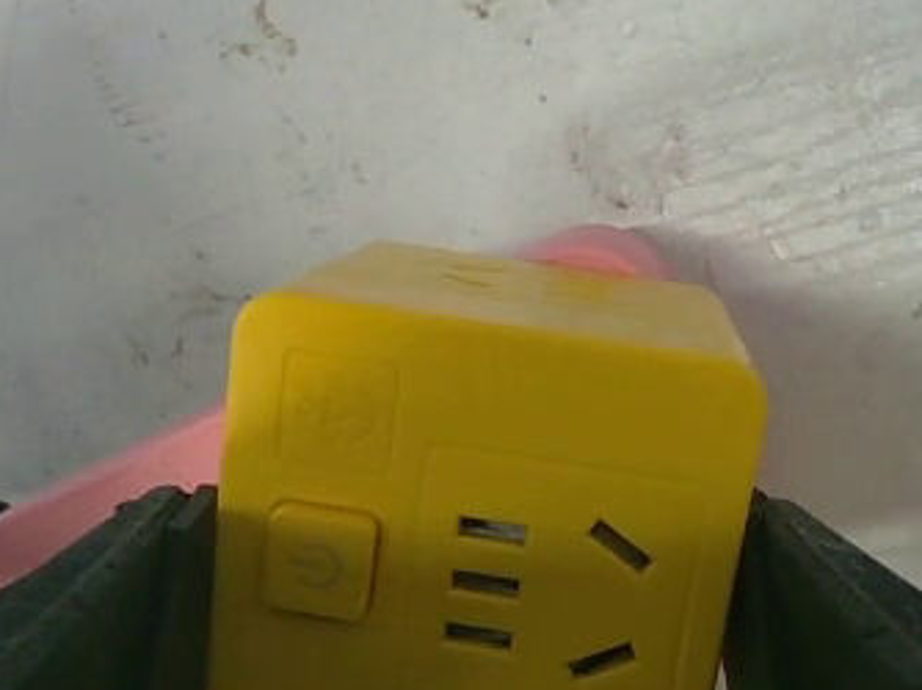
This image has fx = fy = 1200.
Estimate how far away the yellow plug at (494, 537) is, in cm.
13.3
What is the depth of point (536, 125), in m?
0.225
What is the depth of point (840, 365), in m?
0.199
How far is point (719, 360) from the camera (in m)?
0.126
